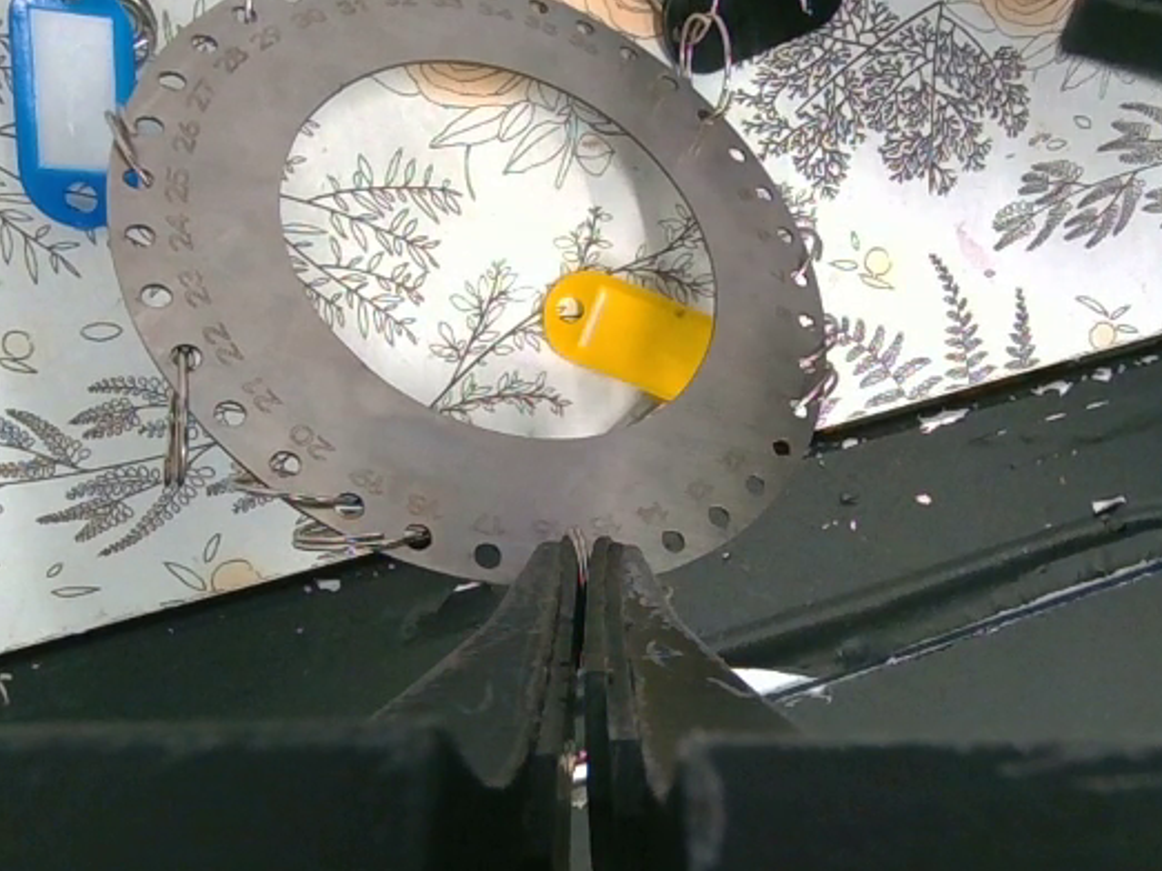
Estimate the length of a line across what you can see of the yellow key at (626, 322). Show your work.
Real size ≈ 2.2 cm
Opposite edges: (605, 374), (641, 288)
Apparent size = √((641 - 605)² + (374 - 288)²) = 93 px
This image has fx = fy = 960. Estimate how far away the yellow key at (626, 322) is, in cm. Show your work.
Distance from the camera = focal length · real size / apparent size = 960 · 2.2 / 93 = 22.7 cm
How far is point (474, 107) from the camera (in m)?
0.22
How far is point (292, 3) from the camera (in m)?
0.18
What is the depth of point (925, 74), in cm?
24.3
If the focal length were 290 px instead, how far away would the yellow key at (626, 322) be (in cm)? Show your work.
Distance from the camera = focal length · real size / apparent size = 290 · 2.2 / 93 = 6.9 cm
